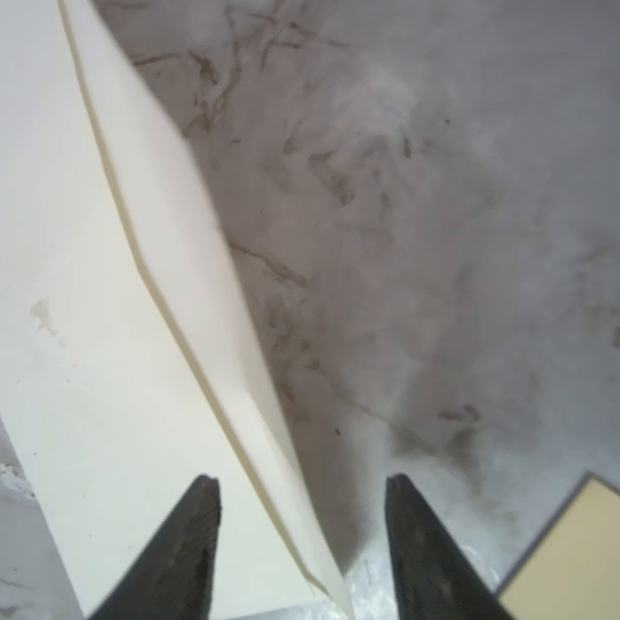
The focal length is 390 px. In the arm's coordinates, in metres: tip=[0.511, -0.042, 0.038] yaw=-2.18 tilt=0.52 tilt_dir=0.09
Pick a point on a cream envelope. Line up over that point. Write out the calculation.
Cream envelope: pixel (46, 244)
Going straight down, the gripper lands at: (327, 458)
Offset right in the picture ≈ -0.104 m
Offset up in the picture ≈ 0.057 m
Picture right, in the arm's axes = (cos(yaw), sin(yaw)) = (cos(-2.18), sin(-2.18)) = (-0.572, -0.820)
Picture up, in the arm's axes = (-sin(yaw), cos(yaw)) = (0.820, -0.572)
Move = offset right × picture right + offset up × picture up = -0.104 × (-0.572, -0.820) + 0.057 × (0.820, -0.572) = (0.106, 0.053) m
Target = tip + move = (0.511, -0.042) + (0.106, 0.053) = (0.617, 0.011) m
Length of the move = √(0.106² + 0.053²) = 0.119 m
Lined up before the move (within 0.02 m)? 0.119 ≥ 0.02, so no
